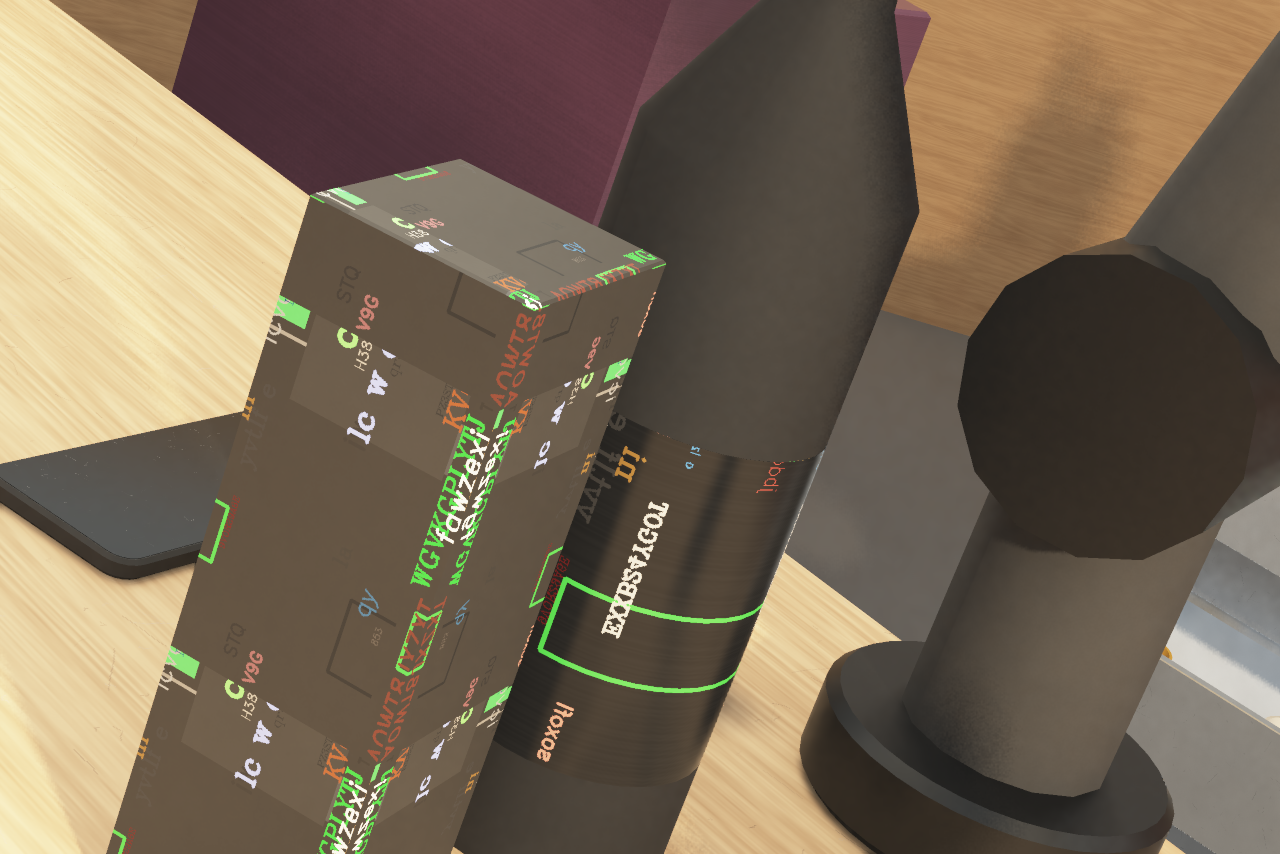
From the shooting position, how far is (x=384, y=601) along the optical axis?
0.712 m

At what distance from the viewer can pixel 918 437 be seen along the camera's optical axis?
413.8 cm

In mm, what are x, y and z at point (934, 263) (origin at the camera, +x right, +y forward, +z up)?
(496, 4626, 275)

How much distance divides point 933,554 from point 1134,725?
4.071ft

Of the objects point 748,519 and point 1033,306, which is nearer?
point 748,519

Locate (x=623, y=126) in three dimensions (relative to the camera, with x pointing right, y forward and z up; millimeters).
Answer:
(-14, 2279, 249)

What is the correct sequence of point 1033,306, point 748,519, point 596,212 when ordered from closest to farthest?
point 748,519 < point 1033,306 < point 596,212

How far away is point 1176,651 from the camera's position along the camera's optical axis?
110.72 inches

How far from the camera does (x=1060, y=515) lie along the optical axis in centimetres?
89.7

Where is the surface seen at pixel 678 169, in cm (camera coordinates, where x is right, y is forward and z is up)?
(1.1, 77.8, 7.3)

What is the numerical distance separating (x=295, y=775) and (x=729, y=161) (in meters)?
0.208

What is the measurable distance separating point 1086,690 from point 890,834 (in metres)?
0.083

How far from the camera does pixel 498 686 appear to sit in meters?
0.782

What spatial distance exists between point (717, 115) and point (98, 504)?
1.009 ft

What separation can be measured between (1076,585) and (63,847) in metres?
0.344

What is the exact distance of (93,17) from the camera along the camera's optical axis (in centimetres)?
434.0

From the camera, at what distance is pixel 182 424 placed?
1051 mm

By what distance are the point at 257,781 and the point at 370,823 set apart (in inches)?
1.28

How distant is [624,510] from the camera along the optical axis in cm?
80.6

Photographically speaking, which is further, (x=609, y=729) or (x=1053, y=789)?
(x=1053, y=789)

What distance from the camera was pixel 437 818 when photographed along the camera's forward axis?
788 mm

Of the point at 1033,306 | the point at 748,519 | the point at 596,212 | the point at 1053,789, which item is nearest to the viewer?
the point at 748,519
